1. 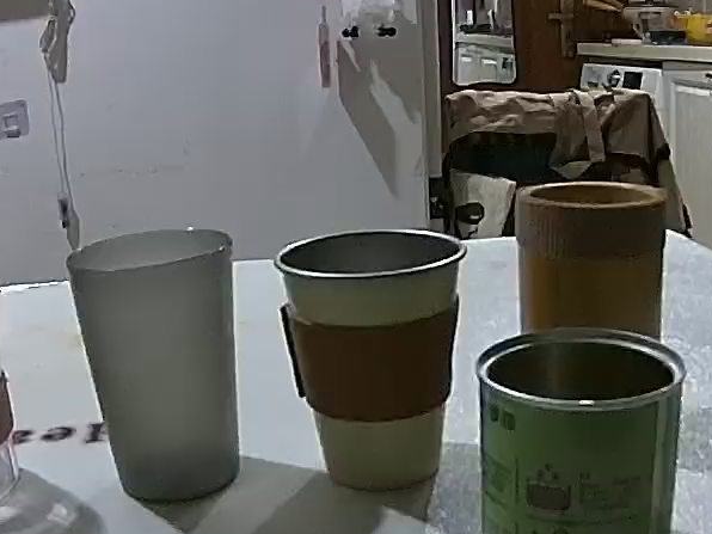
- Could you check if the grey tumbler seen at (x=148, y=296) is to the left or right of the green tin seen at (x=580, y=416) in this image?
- left
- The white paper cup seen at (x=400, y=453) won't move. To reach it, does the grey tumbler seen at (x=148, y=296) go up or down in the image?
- down
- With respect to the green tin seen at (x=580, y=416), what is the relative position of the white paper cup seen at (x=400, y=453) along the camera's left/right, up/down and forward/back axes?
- 6.0 centimetres to the left; 2.6 centimetres down; 11.1 centimetres forward
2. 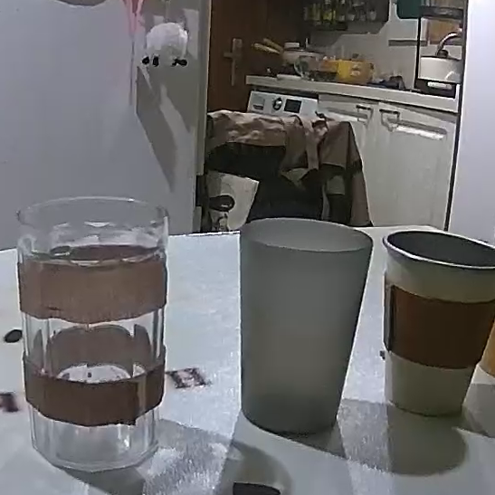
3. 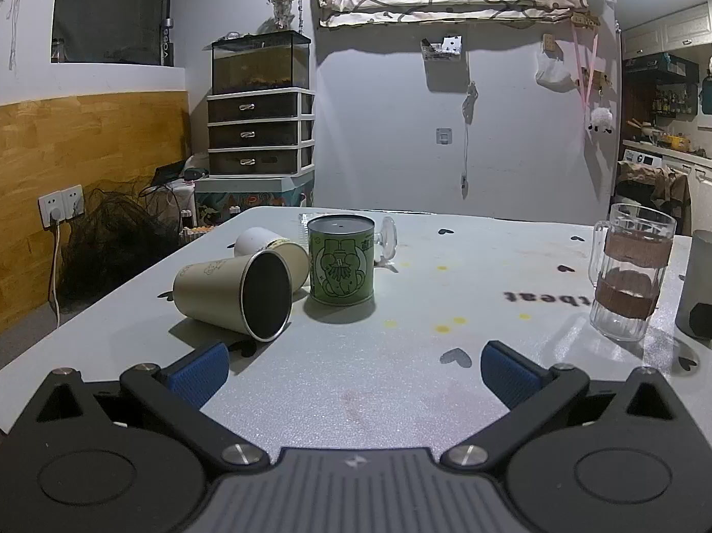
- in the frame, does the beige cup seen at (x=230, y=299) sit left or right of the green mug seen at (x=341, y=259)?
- left
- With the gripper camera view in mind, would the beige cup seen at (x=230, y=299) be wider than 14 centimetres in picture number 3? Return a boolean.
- false
